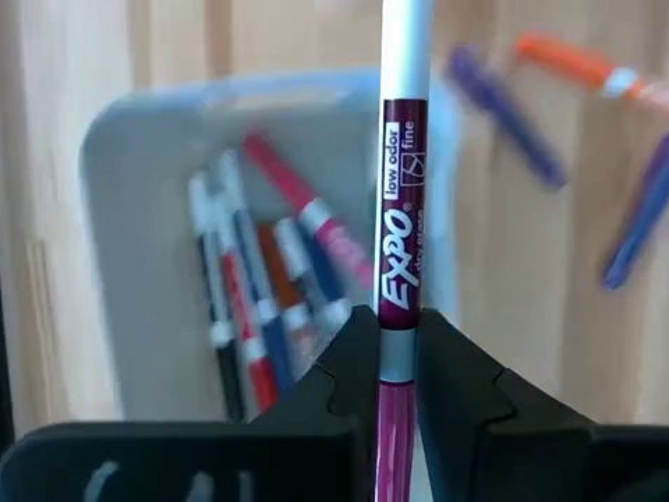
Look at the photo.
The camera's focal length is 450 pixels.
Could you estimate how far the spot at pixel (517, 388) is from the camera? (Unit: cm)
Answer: The spot at pixel (517, 388) sits about 7cm away.
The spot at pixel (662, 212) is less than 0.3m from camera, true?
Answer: yes
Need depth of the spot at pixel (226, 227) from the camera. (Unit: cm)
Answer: Close to 23cm.
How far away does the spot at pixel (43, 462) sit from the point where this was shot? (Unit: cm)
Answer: It's about 4cm away.
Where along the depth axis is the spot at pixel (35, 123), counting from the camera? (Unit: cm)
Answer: The spot at pixel (35, 123) sits about 25cm away.
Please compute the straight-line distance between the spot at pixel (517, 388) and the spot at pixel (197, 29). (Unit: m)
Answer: They're about 0.24m apart.
